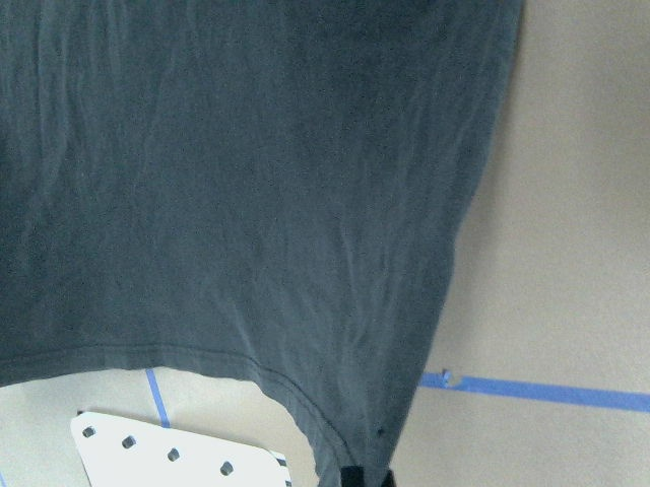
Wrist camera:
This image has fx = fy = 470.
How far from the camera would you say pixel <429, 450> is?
Somewhere near 11.5 in.
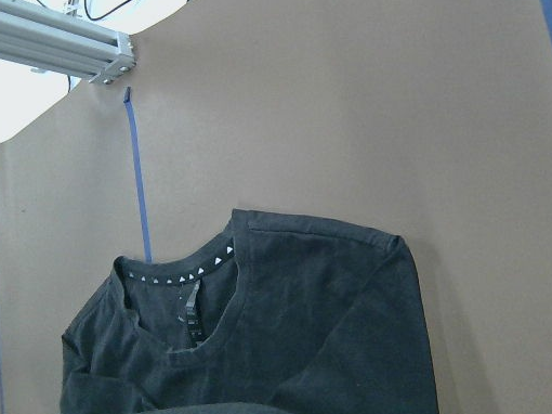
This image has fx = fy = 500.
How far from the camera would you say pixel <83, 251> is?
Somewhere near 23.5 in.
